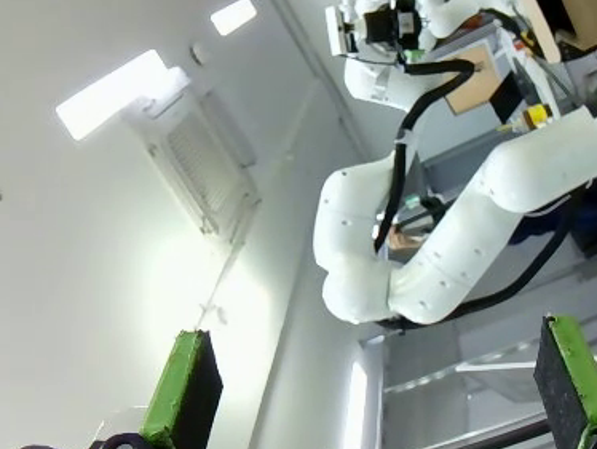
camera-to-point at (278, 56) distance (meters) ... 5.18
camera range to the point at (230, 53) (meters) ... 4.27
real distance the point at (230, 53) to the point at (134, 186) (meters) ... 1.98
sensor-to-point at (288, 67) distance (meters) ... 5.31
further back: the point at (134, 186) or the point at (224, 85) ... point at (224, 85)
